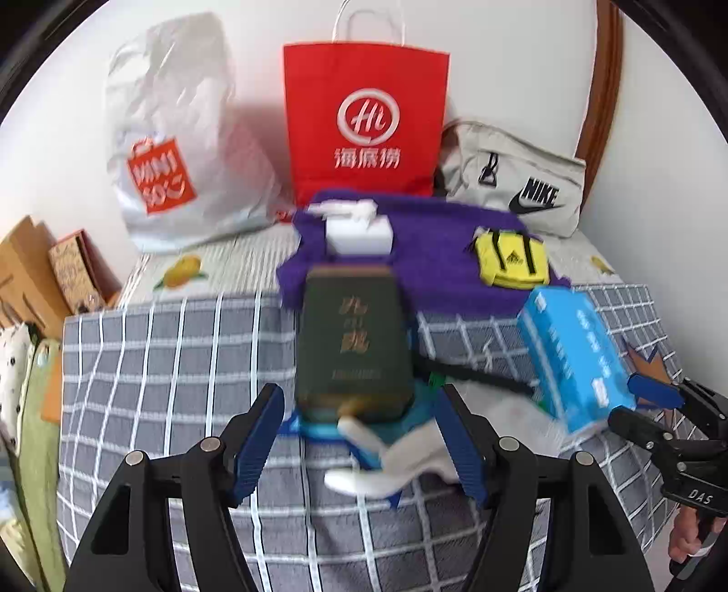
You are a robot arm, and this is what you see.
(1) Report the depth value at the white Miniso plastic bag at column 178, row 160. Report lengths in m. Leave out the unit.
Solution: 0.233
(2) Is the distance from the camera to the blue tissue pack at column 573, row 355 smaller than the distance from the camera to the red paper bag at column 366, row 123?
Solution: Yes
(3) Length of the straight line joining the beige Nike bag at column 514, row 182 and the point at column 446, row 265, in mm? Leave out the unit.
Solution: 227
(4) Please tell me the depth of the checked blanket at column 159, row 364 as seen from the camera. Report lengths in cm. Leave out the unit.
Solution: 22.8
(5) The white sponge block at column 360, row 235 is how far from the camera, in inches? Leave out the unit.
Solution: 12.9
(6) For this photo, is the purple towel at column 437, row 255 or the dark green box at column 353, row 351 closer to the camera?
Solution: dark green box
